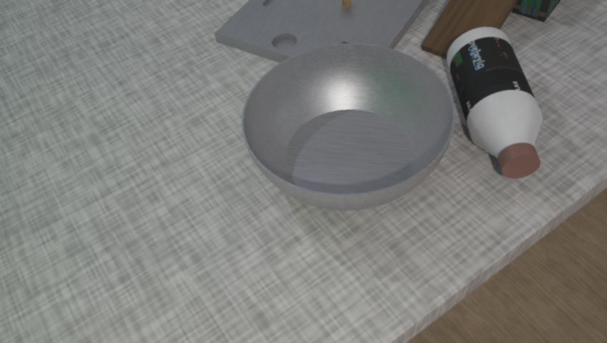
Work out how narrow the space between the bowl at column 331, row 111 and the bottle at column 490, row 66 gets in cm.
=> 2
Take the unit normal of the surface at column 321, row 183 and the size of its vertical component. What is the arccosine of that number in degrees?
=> 0
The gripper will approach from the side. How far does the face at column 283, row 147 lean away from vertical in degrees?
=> 46
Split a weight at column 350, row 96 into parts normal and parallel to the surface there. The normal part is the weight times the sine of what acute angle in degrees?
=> 41
